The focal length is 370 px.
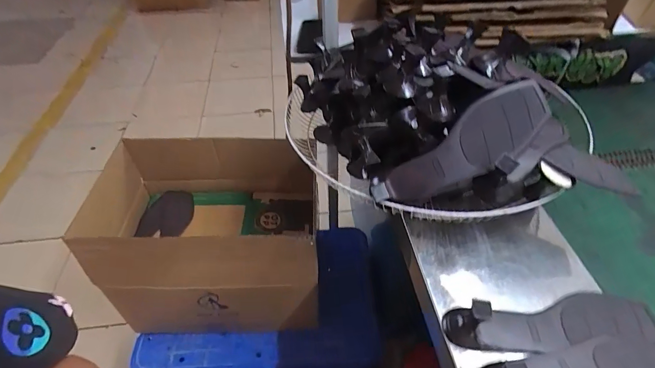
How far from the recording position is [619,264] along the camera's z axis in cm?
53.1

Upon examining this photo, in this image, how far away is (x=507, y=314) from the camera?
1.302 feet

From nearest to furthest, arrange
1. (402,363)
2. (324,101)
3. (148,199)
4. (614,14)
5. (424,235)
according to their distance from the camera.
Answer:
(424,235)
(324,101)
(614,14)
(148,199)
(402,363)

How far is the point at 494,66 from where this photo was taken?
442 millimetres

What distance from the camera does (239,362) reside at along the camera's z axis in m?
0.86

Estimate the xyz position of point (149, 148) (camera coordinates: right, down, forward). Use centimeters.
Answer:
(-41.7, -8.5, 88.0)

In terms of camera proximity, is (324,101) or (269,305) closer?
(324,101)

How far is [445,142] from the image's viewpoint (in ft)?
1.40

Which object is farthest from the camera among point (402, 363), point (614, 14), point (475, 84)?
point (402, 363)

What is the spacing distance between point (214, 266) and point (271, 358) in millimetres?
310

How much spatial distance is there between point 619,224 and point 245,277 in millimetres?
612

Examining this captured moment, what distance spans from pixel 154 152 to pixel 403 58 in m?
0.65

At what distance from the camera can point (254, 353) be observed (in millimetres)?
863

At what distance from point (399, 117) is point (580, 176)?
0.23m

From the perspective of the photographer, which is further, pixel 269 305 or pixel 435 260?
pixel 269 305

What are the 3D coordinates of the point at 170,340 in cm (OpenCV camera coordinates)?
(-36.6, 36.6, 87.6)

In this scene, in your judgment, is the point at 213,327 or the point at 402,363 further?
the point at 402,363

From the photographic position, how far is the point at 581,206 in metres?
0.55

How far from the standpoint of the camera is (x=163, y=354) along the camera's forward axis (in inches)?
34.10

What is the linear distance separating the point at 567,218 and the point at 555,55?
421 millimetres

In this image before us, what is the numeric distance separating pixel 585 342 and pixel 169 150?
84.2 cm

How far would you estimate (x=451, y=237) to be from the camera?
1.602 feet

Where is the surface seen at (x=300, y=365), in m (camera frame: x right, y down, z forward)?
(-0.063, 0.420, 0.866)
